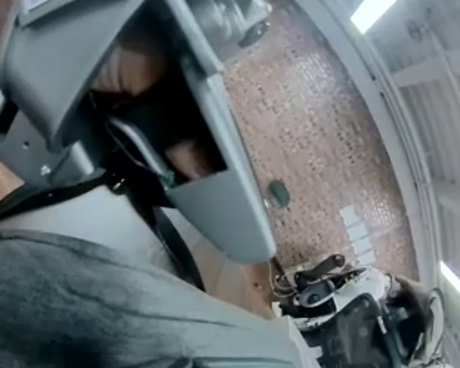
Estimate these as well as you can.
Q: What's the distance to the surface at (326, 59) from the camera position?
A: About 2.92 m.
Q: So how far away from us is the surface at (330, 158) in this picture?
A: About 3.21 m.
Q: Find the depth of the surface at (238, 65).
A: About 3.12 m.
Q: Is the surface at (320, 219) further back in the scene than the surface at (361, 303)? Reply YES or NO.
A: YES.
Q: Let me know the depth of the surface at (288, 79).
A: About 3.07 m.
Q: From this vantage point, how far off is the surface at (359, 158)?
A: About 3.13 m.
